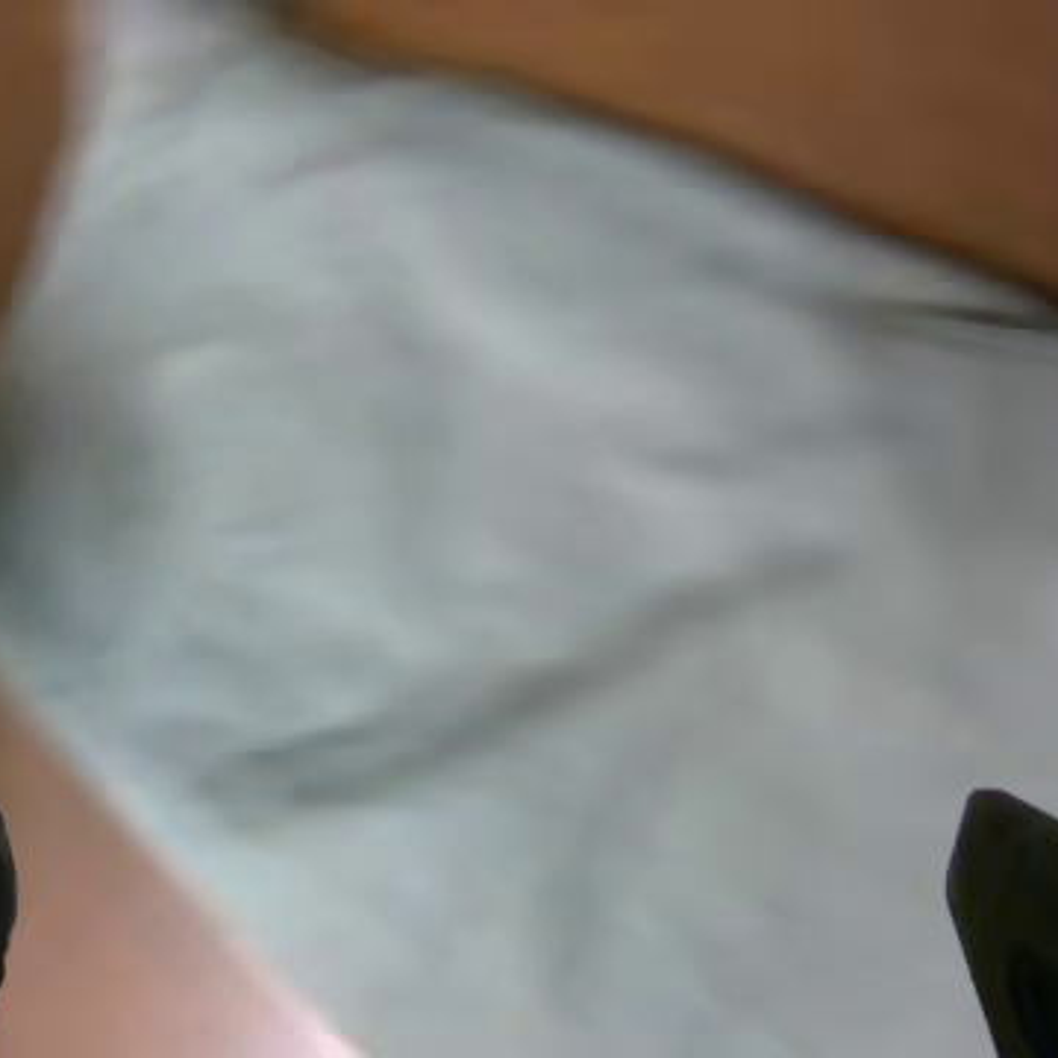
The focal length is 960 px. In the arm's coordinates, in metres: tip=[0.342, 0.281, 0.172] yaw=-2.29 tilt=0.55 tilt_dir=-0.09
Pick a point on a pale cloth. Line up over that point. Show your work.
Pale cloth: pixel (659, 592)
Going straight down, the gripper lands at: (698, 656)
Gap right in the image ≈ -0.011 m
Gap up in the image ≈ 0.017 m
Image right, in the arm's axes = (cos(yaw), sin(yaw)) = (cos(-2.29), sin(-2.29)) = (-0.659, -0.752)
Image up, in the arm's axes = (-sin(yaw), cos(yaw)) = (0.752, -0.659)
Move = gap right × image right + gap up × image up = -0.011 × (-0.659, -0.752) + 0.017 × (0.752, -0.659) = (0.020, -0.003) m
Goal = tip + move = (0.342, 0.281) + (0.020, -0.003) = (0.362, 0.278) m
Length of the move = √(0.020² + (-0.003)²) = 0.02022 m
Already lined up (within 0.02 m)? 0.02022 ≥ 0.02, so no
